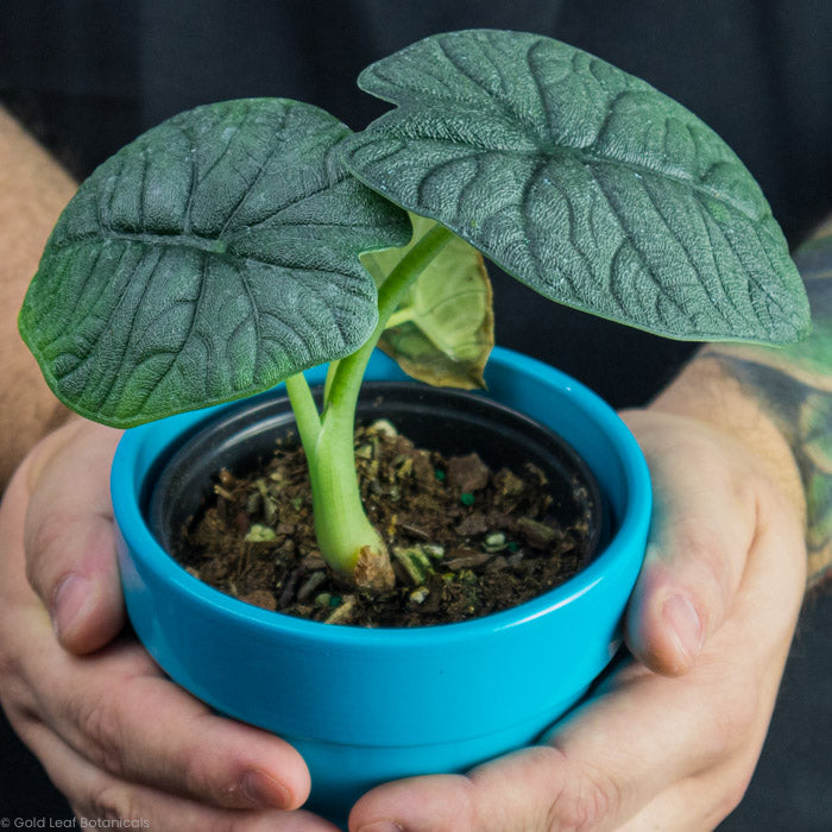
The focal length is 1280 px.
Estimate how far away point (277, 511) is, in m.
0.376
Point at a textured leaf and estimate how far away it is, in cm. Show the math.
Position in the image: (581, 184)
Endpoints: (367, 70), (806, 306)
Apparent span = √((806 - 367)² + (306 - 70)²) = 498 px
Physical span ≈ 11.3 cm
Distance from the camera = focal length · physical span / apparent span = 1280 · 11.3 / 498 = 29.0 cm
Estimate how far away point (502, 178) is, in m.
0.280
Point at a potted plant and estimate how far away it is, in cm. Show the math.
Position in the image: (306, 298)
Endpoints: (199, 691), (573, 49)
Apparent span = √((573 - 199)² + (691 - 49)²) = 743 px
Physical span ≈ 17.5 cm
Distance from the camera = focal length · physical span / apparent span = 1280 · 17.5 / 743 = 30.1 cm
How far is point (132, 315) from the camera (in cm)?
28.8
